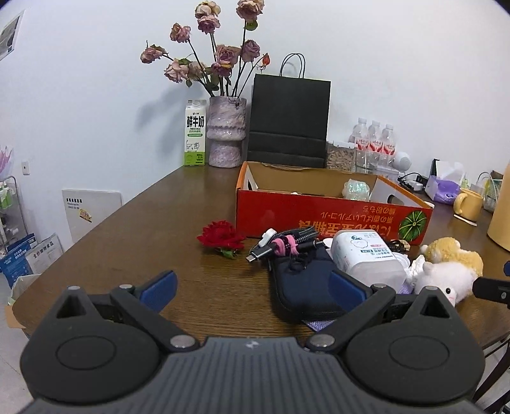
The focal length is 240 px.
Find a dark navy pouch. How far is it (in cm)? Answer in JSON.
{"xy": [303, 287], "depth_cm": 20.1}
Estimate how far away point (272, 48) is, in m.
0.71
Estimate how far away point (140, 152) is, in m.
0.88
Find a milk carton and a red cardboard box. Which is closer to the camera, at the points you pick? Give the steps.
Milk carton: pixel (195, 134), depth ≈ 75.3 cm
Red cardboard box: pixel (319, 220), depth ≈ 32.4 cm
Compare the depths: 32.4 < 75.3
Answer: red cardboard box
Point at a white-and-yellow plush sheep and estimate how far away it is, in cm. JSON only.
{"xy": [446, 274], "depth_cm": 18.9}
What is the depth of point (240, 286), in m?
0.24
